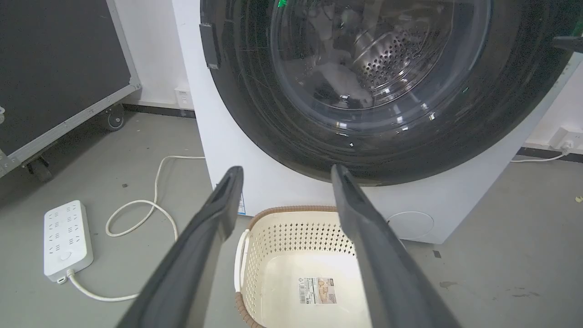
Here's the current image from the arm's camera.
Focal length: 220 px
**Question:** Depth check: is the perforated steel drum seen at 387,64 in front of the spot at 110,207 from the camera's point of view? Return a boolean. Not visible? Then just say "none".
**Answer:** True.

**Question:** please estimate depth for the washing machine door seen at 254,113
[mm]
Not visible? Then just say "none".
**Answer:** 386

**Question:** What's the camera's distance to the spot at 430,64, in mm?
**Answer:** 360

